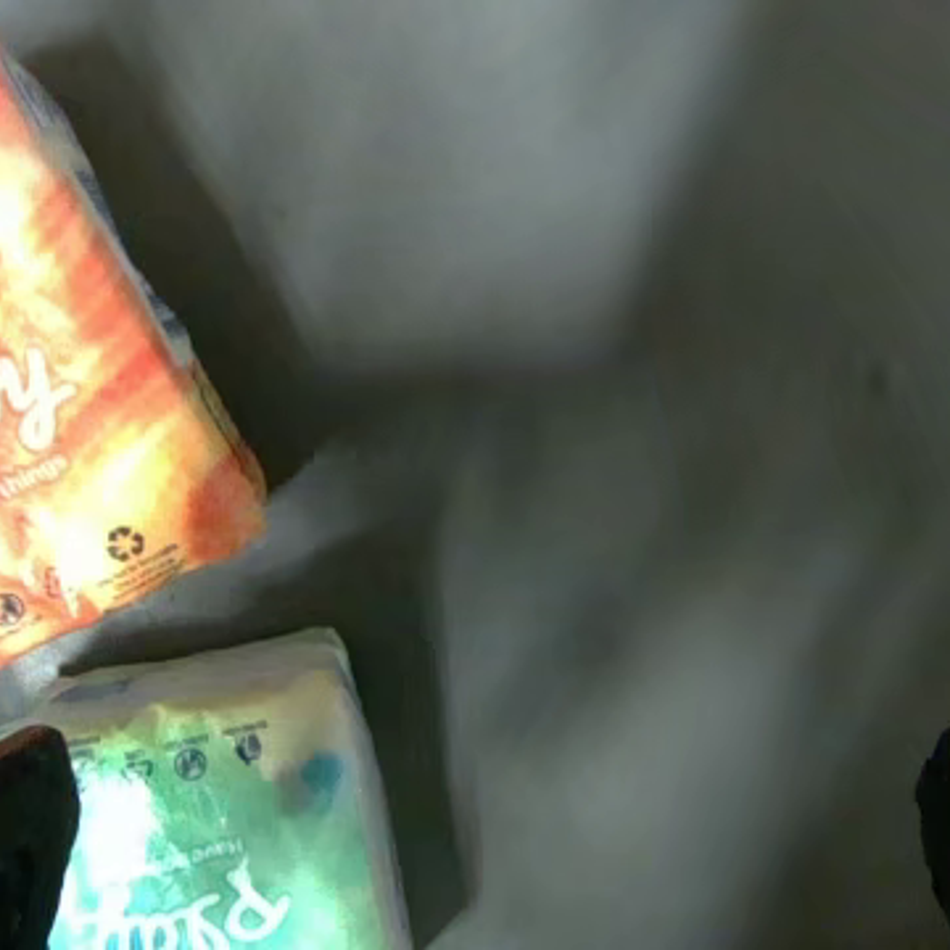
> If a rail moved the gripper sideways until it reached the green tissue pack, would it carry the gripper right or left in the camera image?
left
> If one arm comes in from the left edge of the photo and another from the right, which arm is nearer to the green tissue pack, left or right?
left
